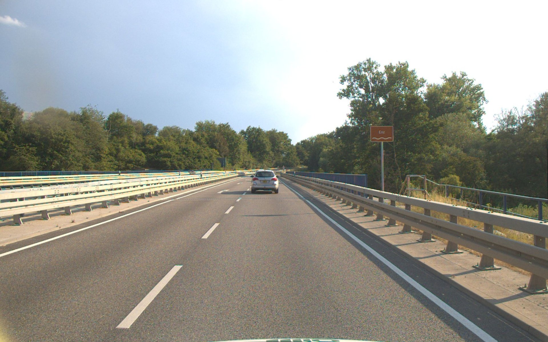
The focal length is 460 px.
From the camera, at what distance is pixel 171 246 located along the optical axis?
9.05 metres

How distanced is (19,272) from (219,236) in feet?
14.6

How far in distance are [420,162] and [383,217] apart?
162 ft

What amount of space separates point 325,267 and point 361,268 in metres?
0.56

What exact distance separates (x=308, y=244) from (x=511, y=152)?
71.7m

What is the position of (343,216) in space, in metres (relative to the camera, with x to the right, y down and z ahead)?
(2.13, 1.52, 15.12)

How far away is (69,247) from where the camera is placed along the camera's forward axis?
880 cm

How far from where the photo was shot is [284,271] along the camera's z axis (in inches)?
270

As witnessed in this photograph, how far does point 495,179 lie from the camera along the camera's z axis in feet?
209

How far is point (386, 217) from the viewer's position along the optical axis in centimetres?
1363

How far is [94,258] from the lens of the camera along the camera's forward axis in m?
7.71

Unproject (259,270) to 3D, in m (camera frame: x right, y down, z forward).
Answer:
(-0.29, 1.48, 6.94)

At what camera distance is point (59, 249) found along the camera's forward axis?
8.57 metres

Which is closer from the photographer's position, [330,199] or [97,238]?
[97,238]

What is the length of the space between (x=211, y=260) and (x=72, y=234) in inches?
181

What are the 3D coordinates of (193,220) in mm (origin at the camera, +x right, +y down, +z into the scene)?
(-2551, 1492, 13843)

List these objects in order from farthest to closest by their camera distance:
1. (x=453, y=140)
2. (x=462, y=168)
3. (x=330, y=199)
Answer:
(x=453, y=140) → (x=462, y=168) → (x=330, y=199)

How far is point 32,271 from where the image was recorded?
6.65 meters

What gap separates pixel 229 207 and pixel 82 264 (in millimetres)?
11109

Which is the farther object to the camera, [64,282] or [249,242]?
[249,242]

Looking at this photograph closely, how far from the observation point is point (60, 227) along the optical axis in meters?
11.6

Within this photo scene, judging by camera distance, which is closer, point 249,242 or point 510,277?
point 510,277

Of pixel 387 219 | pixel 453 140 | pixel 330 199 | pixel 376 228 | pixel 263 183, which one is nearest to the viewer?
pixel 376 228
